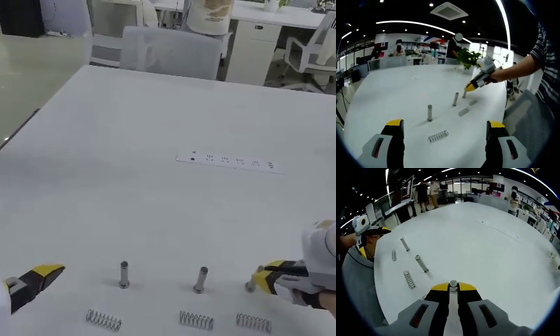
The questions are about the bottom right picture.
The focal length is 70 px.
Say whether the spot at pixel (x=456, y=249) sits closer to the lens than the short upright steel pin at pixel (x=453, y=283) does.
No

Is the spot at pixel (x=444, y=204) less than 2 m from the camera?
No

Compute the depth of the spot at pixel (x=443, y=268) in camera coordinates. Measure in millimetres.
Approximately 189 mm.

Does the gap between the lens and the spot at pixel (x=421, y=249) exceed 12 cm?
Yes

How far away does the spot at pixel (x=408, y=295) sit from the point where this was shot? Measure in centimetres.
13.5 cm or so.

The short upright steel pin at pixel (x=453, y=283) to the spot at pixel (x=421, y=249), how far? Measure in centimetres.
It comes to 18.2 cm.

